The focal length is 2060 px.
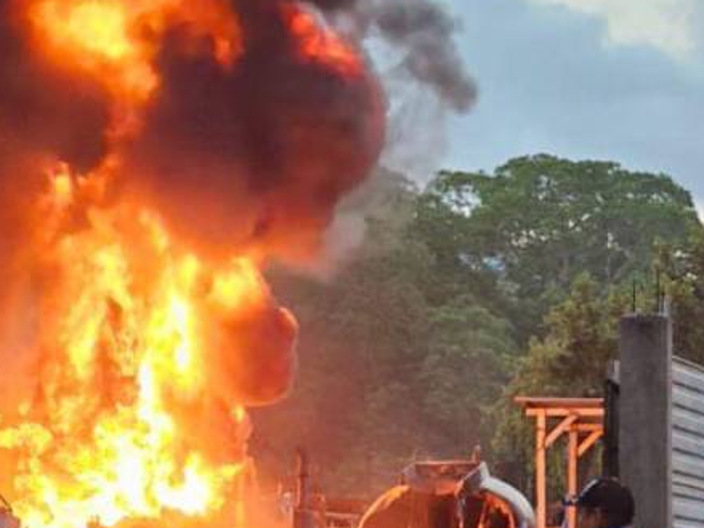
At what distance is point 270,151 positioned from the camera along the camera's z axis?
3680 cm

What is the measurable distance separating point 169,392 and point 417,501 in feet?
17.0

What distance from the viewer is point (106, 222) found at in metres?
35.0

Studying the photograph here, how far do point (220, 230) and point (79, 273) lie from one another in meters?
2.58

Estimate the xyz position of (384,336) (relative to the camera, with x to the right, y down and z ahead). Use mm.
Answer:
(1065, 2412, 69200)

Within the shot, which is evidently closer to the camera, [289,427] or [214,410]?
[214,410]

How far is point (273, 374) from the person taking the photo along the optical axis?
126 ft

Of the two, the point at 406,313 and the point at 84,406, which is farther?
the point at 406,313

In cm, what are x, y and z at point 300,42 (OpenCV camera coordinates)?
(-93, -400, 3735)

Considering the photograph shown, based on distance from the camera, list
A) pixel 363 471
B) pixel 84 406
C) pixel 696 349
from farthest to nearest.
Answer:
pixel 363 471
pixel 696 349
pixel 84 406

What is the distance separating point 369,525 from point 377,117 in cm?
983

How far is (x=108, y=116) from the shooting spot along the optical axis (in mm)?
35502

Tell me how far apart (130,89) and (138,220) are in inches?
92.6

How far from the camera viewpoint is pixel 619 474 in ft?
34.1

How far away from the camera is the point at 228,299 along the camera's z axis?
36277 millimetres

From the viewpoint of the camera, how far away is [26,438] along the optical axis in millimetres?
33901

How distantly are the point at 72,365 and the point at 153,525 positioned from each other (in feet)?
19.4

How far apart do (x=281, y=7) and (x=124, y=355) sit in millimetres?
7140

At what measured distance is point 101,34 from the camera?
118 ft

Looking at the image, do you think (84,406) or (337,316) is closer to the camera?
(84,406)

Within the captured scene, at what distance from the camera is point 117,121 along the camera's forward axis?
35481 millimetres

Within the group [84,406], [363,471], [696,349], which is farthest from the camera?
[363,471]

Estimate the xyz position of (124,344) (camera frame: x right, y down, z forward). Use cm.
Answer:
(-381, 134, 3442)
